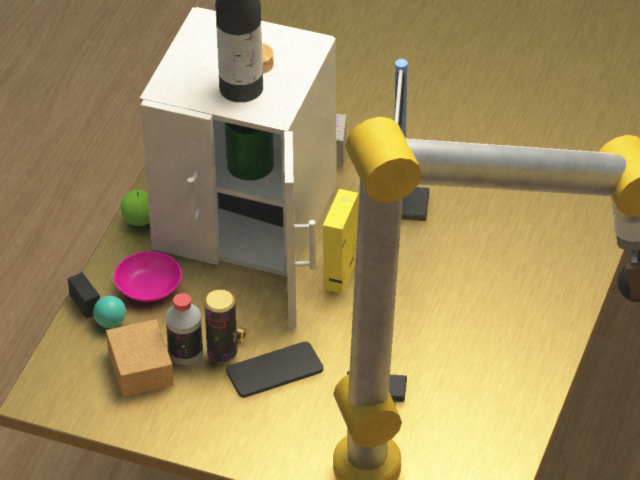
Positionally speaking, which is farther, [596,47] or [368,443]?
[596,47]

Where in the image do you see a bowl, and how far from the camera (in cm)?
(147, 275), 453.0 cm

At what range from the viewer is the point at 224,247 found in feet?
14.984

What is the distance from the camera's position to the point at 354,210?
444.9 centimetres

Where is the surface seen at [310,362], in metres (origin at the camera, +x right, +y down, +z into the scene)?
(-0.016, 0.211, 4.371)

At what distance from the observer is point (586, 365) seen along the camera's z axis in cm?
558.3

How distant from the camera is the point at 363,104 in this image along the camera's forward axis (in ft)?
15.927

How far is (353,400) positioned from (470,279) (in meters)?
0.541

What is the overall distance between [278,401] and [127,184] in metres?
1.777

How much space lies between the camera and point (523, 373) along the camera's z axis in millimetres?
4360

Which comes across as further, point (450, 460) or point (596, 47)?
point (596, 47)

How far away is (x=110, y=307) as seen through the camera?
14.456 ft

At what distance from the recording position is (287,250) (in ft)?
14.116

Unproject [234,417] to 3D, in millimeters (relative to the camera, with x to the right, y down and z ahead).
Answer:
(-145, 300, 4295)

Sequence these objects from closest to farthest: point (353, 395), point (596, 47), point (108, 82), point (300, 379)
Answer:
1. point (353, 395)
2. point (300, 379)
3. point (596, 47)
4. point (108, 82)

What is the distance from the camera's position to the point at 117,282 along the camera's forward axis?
4.491 meters

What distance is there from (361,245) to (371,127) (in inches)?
8.00

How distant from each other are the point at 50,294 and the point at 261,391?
151.6 centimetres
